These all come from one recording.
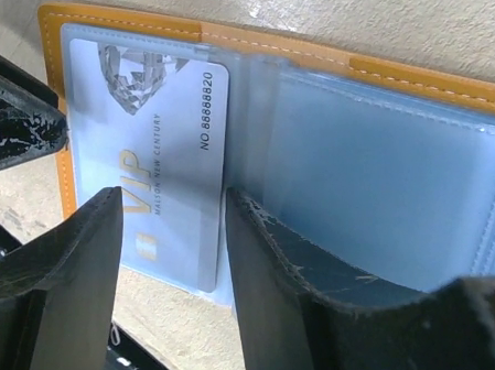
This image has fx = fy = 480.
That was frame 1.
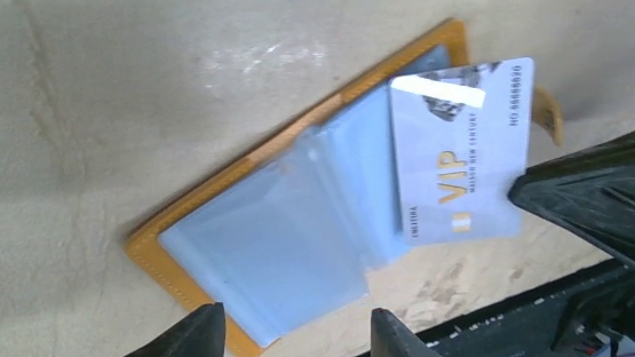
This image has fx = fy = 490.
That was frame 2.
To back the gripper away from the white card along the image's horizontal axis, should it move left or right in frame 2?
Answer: left
